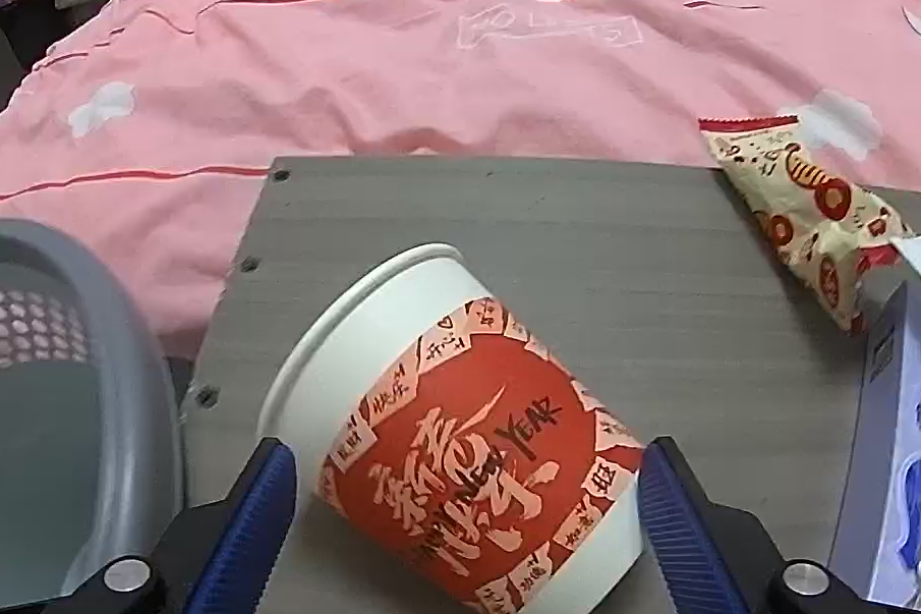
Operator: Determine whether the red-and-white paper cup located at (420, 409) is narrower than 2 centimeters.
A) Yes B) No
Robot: B) No
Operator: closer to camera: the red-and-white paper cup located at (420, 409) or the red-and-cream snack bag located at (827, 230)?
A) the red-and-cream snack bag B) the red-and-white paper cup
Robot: B) the red-and-white paper cup
